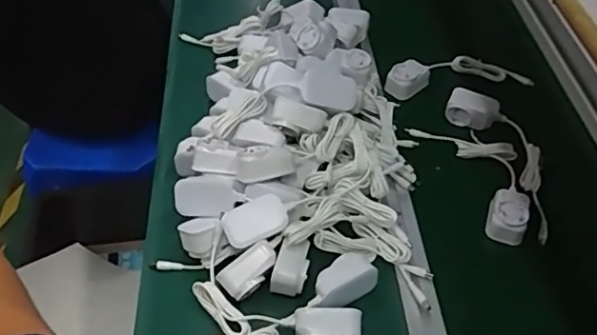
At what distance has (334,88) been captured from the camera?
71.0 centimetres

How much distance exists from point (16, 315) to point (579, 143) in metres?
0.766

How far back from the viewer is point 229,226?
24.69 inches

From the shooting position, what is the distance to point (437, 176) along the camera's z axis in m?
0.761

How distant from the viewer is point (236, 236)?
0.619 meters

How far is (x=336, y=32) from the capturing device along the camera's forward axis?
0.862 metres

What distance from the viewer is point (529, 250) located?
2.249 feet

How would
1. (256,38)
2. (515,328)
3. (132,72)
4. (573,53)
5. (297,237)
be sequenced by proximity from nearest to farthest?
(573,53)
(297,237)
(515,328)
(256,38)
(132,72)

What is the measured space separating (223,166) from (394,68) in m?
0.321

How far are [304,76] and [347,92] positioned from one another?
0.191 feet

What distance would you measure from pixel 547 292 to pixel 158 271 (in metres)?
0.464

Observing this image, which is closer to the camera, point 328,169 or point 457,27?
point 328,169

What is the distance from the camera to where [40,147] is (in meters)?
1.167

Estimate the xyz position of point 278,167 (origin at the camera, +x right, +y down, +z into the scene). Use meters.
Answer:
(-0.023, 0.001, 0.660)

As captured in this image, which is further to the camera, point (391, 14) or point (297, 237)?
point (391, 14)

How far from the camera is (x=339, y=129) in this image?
0.693 meters

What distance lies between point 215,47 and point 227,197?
34.7 cm

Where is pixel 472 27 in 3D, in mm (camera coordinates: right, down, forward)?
(341, -276, 1094)

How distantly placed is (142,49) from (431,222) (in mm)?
826

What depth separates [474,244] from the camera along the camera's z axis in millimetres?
726

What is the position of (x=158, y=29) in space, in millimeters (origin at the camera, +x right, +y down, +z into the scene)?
(-312, -310, 1245)

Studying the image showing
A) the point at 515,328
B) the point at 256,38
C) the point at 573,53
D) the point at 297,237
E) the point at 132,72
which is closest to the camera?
the point at 573,53

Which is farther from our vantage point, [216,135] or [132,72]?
[132,72]
